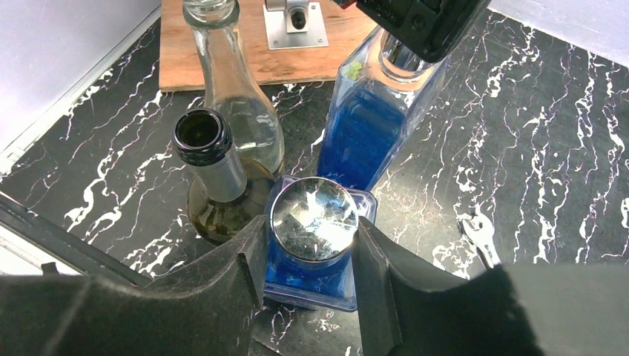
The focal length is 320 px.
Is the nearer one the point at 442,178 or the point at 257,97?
the point at 257,97

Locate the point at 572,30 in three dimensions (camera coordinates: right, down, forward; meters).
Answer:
(0.479, -0.280, 0.593)

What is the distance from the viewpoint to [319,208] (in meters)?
0.133

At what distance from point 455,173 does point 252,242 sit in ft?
1.458

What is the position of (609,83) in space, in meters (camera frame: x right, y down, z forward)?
(0.531, -0.177, 0.575)

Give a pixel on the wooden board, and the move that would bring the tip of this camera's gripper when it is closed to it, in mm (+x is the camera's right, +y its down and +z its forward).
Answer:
[180,55], offset (-206, -217, 358)

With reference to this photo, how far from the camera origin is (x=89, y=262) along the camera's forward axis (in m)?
0.397

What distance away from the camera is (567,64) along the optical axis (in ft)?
1.915

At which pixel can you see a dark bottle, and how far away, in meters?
[211,167], 0.164 meters

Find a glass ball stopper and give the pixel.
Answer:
(315, 217)

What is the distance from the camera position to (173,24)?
531 millimetres

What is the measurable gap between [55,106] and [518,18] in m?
0.818

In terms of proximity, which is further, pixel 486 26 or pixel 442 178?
pixel 486 26

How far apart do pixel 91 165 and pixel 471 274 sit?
0.541 metres

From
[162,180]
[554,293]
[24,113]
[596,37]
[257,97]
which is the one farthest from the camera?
[596,37]

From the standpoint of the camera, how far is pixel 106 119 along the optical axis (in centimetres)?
46.9

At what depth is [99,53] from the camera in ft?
1.703

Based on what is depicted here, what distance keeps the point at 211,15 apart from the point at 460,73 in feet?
1.619

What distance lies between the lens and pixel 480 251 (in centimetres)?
44.2

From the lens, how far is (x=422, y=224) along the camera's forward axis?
0.451 m

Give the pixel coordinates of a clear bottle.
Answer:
[239, 104]
